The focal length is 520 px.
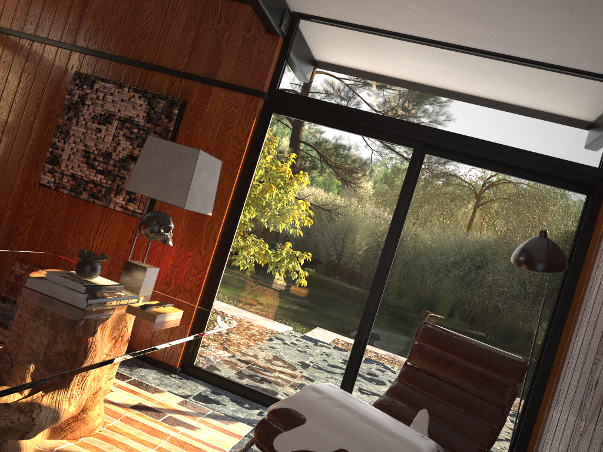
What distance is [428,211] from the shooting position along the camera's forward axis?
3.32 meters

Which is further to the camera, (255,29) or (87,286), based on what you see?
(255,29)

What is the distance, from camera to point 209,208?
8.45ft

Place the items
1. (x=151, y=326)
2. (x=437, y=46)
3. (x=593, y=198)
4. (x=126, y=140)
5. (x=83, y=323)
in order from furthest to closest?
1. (x=126, y=140)
2. (x=437, y=46)
3. (x=593, y=198)
4. (x=151, y=326)
5. (x=83, y=323)

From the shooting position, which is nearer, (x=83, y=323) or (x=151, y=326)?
(x=83, y=323)

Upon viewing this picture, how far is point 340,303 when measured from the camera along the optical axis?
3354 mm

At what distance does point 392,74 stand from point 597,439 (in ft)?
7.66

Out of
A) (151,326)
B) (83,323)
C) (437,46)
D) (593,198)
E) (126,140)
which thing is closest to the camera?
(83,323)

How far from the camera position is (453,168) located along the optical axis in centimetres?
331

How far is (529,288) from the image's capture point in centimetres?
315

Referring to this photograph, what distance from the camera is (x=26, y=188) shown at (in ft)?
12.6

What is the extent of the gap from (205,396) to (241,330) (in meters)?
0.48

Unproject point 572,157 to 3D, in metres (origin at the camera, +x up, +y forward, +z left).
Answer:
(0.41, 3.12, -1.62)

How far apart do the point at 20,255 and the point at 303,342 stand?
1733mm

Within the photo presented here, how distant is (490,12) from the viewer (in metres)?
2.81

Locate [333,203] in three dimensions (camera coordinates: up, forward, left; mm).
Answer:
(144, 3417, -210)

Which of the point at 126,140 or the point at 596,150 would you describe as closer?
the point at 596,150

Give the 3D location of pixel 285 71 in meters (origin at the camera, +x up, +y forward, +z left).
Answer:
(1.06, 3.57, 0.11)

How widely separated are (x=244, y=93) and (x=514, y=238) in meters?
1.98

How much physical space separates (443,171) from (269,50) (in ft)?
4.64

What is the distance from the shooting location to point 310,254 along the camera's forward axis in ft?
11.2

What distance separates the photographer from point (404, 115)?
3361 mm

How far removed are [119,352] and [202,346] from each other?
2012mm
